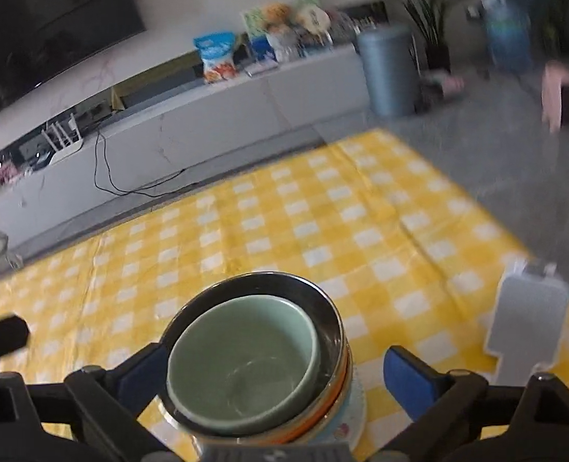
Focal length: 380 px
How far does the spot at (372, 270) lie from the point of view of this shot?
around 40.7 centimeters
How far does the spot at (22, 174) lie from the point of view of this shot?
around 171.8 centimeters
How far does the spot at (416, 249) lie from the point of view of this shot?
around 41.3 centimeters
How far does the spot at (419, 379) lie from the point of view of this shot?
around 10.1 centimeters
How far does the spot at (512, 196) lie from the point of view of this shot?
around 103.7 centimeters
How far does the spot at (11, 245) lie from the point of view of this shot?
around 174.5 centimeters
